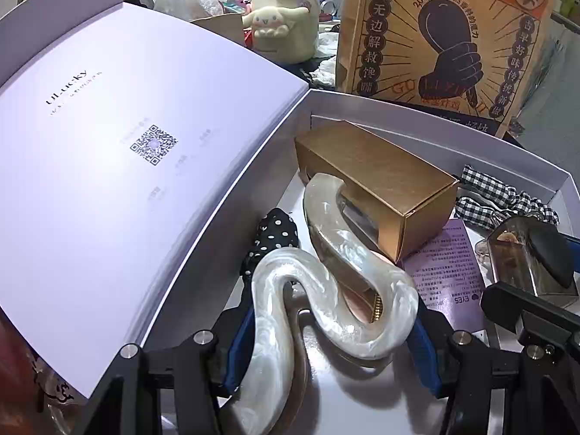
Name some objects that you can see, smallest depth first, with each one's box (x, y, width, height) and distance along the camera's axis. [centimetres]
gold cardboard box: [295, 121, 163, 141]; 11.8 cm
purple printed card: [403, 219, 83, 114]; 13.8 cm
black polka dot fabric: [240, 208, 59, 70]; 14.4 cm
black white gingham scrunchie: [455, 165, 104, 64]; 15.6 cm
gold cardboard box: [190, 13, 55, 33]; 18.4 cm

